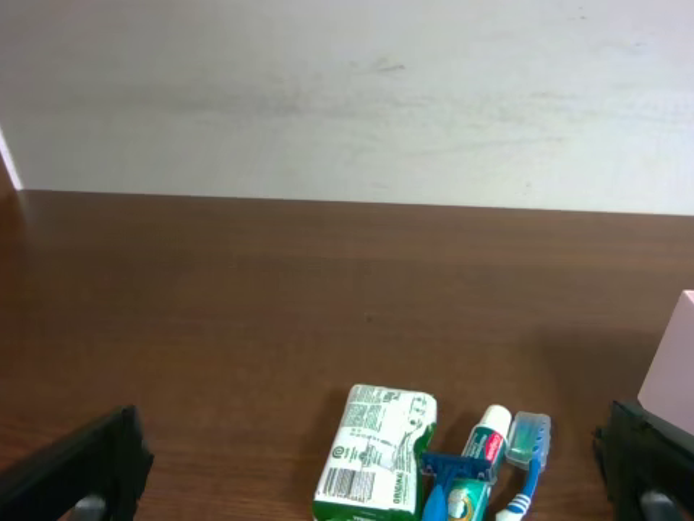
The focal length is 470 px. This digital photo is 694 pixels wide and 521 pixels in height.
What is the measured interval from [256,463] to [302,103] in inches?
16.75

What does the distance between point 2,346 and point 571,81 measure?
613 mm

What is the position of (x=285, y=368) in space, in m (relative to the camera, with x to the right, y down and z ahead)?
(-0.046, 0.082, 0.359)

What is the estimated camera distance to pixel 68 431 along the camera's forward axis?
31.2cm

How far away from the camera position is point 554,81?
52.4 centimetres

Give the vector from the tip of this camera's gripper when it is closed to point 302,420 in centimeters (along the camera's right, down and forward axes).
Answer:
(-3.4, 7.3, 22.0)

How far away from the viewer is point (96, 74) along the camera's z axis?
23.19 inches

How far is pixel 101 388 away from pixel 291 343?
138 mm

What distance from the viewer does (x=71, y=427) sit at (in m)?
0.316

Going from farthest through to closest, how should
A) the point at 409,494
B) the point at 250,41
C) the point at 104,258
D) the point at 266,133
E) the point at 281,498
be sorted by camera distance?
1. the point at 266,133
2. the point at 250,41
3. the point at 104,258
4. the point at 281,498
5. the point at 409,494

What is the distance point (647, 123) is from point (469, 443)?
471 mm

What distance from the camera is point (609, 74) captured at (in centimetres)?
51.3

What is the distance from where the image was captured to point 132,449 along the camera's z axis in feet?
0.303

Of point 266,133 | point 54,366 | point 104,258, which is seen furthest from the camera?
point 266,133

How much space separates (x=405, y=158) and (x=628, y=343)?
33.6 cm

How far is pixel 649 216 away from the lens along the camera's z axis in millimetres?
587

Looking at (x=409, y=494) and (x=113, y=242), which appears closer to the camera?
(x=409, y=494)

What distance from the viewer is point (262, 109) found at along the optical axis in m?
0.584

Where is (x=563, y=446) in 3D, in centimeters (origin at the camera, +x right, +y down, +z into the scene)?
(13.8, 11.9, 28.9)

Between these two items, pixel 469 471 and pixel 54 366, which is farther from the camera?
pixel 54 366

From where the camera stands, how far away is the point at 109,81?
1.939 ft

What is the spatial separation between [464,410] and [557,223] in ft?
1.128

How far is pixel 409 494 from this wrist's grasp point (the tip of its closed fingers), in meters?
0.162

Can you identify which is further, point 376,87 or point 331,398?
point 376,87

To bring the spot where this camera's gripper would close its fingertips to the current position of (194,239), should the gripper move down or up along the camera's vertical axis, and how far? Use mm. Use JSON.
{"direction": "up", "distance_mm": 58}

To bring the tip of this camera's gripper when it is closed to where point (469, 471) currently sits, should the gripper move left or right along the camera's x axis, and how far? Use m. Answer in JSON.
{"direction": "right", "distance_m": 0.061}

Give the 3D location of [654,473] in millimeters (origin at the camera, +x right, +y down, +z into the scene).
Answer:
(51, 35, 74)
